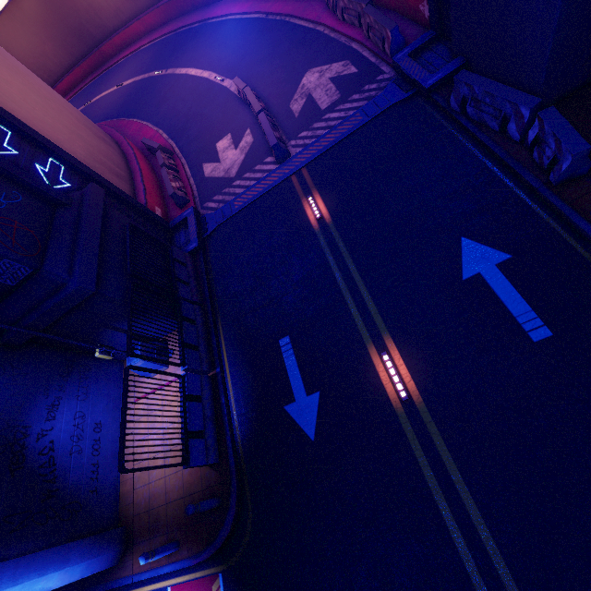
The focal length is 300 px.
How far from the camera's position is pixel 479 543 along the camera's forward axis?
5.40m

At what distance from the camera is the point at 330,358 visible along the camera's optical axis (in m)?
8.06

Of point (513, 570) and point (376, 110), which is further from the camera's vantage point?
point (376, 110)

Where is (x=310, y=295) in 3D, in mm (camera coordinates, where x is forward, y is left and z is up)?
(9109, -470, -14)

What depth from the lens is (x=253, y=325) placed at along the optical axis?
9.75 m

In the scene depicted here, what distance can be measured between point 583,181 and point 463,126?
3512 mm

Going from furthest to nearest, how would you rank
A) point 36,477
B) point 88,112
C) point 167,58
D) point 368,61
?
point 88,112
point 167,58
point 368,61
point 36,477

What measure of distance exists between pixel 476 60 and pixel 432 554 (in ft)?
41.2

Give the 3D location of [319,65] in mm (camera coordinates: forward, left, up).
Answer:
(13469, -1115, 10501)

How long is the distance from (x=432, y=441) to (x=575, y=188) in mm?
6440

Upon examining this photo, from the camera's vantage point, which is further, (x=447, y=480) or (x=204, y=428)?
(x=204, y=428)

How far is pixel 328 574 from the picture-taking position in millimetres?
6309

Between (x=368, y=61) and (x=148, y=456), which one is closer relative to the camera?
(x=148, y=456)

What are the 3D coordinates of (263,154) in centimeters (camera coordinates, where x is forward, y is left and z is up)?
(1298, 140, 619)

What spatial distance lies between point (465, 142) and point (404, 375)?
6.88 metres

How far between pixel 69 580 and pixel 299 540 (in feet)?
20.2

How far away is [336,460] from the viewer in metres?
7.05

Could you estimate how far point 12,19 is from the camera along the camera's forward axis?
30.9 meters

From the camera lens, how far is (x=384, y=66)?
11.4 metres

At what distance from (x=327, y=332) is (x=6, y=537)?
920 centimetres

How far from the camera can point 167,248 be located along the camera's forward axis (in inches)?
449

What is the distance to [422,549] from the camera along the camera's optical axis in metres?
5.74

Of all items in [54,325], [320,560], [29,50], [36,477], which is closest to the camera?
[320,560]
